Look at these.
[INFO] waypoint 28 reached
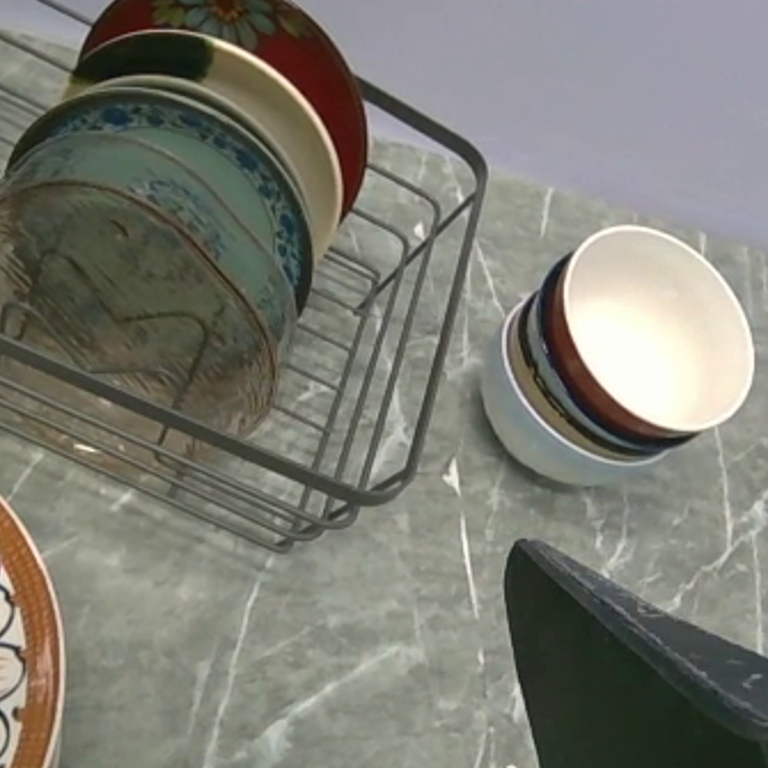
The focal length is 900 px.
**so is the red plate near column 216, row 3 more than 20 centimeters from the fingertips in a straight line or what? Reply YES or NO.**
YES.

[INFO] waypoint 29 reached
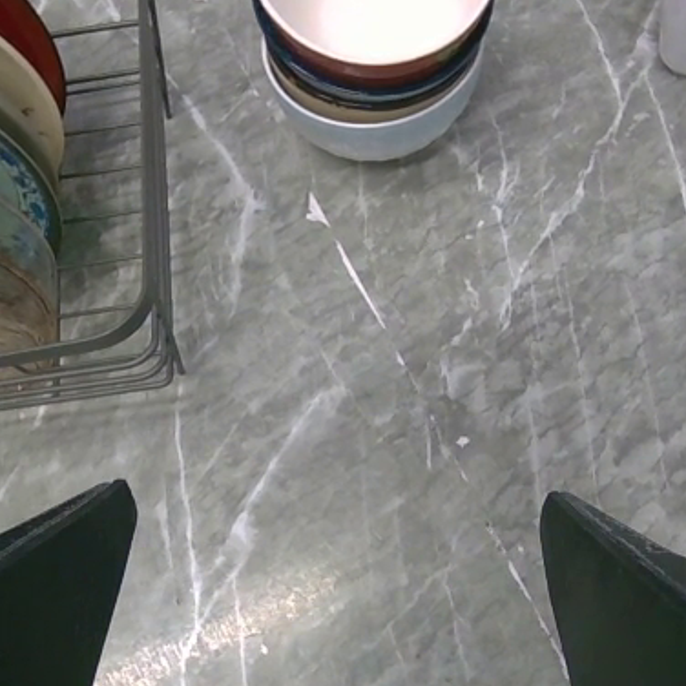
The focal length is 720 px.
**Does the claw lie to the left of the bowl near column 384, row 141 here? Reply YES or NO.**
YES.

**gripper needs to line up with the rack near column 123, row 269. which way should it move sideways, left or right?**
Left.

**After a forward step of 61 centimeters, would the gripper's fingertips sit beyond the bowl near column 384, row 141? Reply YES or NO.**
YES.

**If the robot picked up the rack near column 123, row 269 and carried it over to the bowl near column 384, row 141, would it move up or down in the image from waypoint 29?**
Up.

